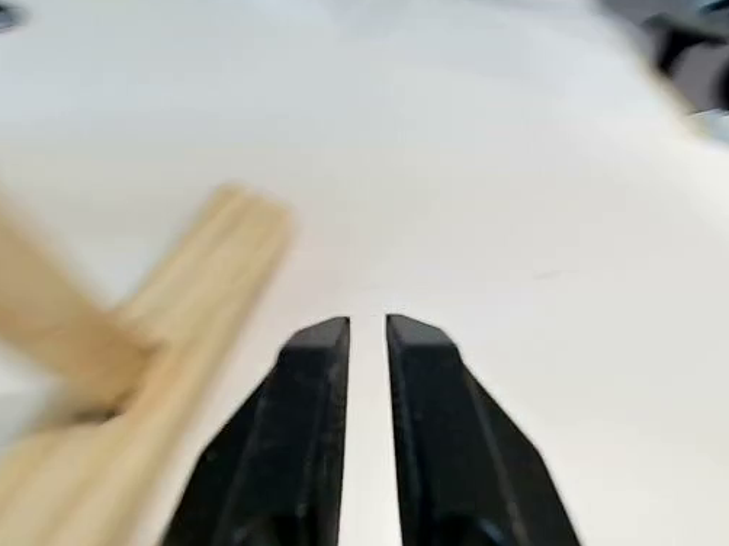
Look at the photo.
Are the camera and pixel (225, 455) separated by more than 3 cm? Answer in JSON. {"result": true}
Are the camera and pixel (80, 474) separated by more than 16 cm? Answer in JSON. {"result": false}
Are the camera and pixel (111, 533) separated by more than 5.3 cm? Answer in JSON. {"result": true}
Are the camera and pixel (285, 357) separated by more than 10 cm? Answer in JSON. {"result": false}
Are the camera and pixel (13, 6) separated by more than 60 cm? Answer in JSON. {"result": false}
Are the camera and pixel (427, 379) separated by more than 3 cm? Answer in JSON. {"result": true}
